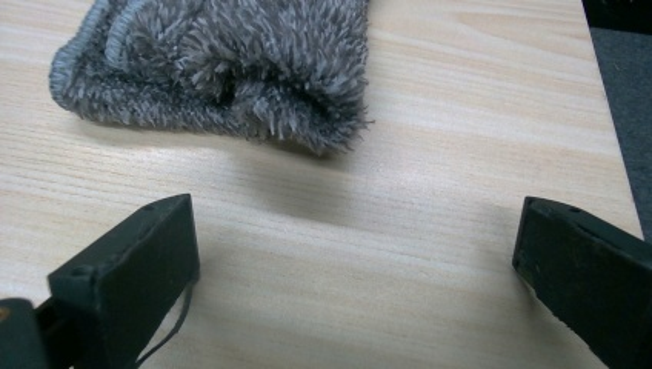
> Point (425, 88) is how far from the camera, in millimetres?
Roughly 128 mm
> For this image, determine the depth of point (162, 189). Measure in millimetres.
Roughly 107 mm
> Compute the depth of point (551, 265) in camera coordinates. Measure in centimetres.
Roughly 7.5 cm
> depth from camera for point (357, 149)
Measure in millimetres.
Roughly 116 mm
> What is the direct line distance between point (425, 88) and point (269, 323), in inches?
Roughly 3.9 in
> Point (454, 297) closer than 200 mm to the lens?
Yes
